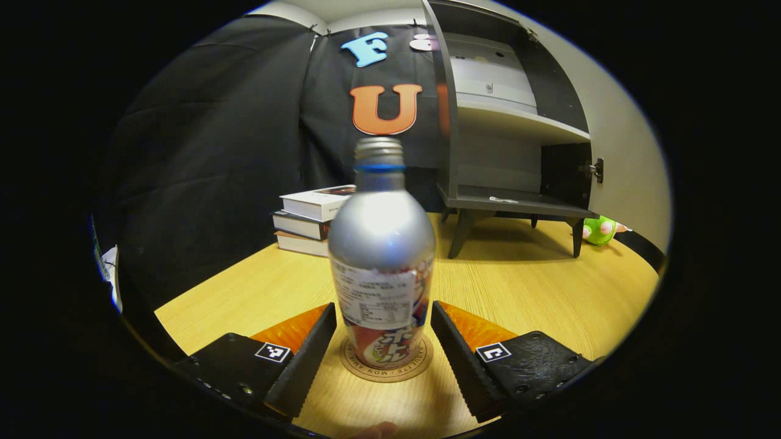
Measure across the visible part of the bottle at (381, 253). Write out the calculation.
Real size ≈ 5.6 cm
Endpoints: (329, 253), (434, 253)
Size in the image = 434 − 329 = 105 px
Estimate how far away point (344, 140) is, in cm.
73.8
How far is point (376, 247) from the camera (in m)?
0.088
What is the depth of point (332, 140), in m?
0.738
